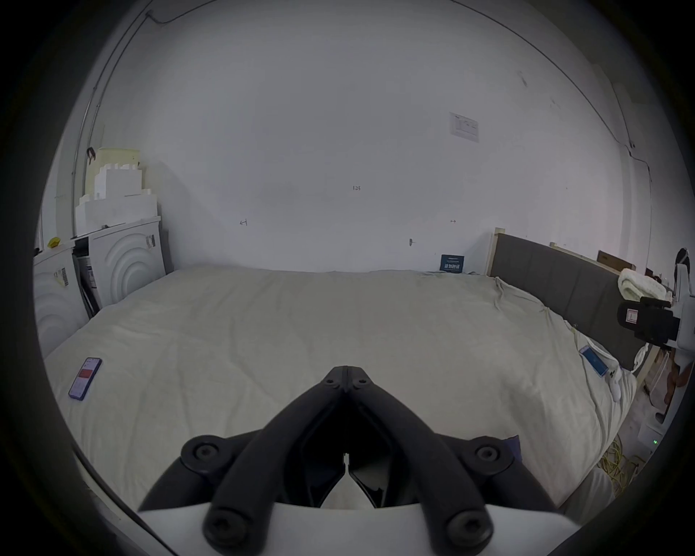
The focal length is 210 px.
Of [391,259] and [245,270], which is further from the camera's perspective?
[391,259]

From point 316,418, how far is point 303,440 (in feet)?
0.038

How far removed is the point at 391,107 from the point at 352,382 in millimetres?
1322

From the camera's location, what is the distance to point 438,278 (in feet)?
3.439

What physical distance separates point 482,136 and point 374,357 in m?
1.468

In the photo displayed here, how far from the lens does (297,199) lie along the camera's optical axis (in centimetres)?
105.0

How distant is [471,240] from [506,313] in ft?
2.169

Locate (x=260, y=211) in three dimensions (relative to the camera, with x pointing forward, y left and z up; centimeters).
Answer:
(105.5, 49.4, 37.8)

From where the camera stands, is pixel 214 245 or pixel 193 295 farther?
pixel 214 245

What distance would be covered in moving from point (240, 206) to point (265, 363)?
96.4 centimetres

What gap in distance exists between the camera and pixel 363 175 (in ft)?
3.368

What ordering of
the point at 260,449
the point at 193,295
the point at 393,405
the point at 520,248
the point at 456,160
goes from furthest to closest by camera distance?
the point at 456,160 → the point at 520,248 → the point at 193,295 → the point at 393,405 → the point at 260,449

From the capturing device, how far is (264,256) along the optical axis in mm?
1139

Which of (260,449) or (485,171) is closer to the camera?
(260,449)

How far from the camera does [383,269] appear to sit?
3.962 feet

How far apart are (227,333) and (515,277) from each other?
135.5cm

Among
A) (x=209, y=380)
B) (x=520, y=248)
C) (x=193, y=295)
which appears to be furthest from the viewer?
(x=520, y=248)

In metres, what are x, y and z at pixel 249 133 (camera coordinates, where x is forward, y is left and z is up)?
(0.891, 0.563, 0.830)

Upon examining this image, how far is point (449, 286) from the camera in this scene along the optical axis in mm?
949

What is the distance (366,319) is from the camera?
646mm

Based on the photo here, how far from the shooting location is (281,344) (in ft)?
1.631

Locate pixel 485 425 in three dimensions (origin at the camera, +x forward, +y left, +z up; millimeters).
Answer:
(275, -271, -290)

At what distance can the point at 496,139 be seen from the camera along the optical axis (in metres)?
0.944
